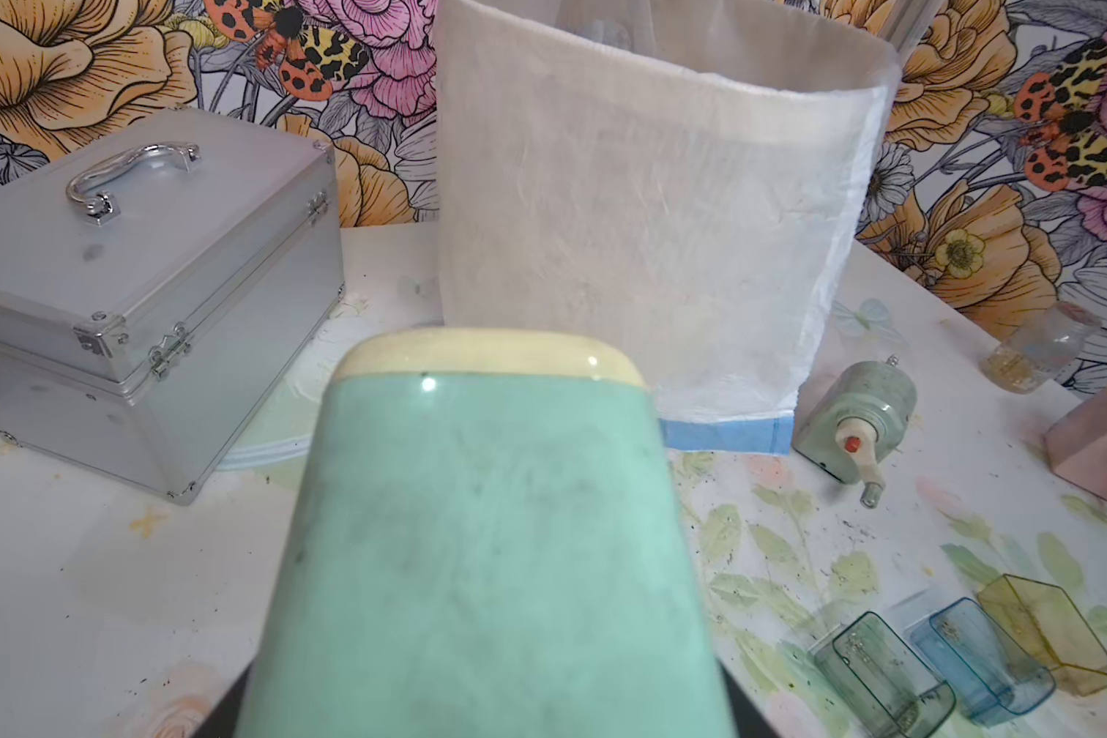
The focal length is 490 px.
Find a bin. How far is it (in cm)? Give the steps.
Location: (636, 209)
Edges: (437, 123), (849, 254)
Size in pixels = sqrt((849 - 437)^2 + (254 - 123)^2) = 432 px
Real size ≈ 23.8 cm
Depth = focal length * real size / size in pixels = 490 * 23.8 / 432 = 27.0 cm
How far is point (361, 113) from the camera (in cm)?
56.0
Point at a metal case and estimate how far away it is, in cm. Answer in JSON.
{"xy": [104, 271], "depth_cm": 28.8}
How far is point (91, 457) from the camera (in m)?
0.350
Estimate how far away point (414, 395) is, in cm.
7.1
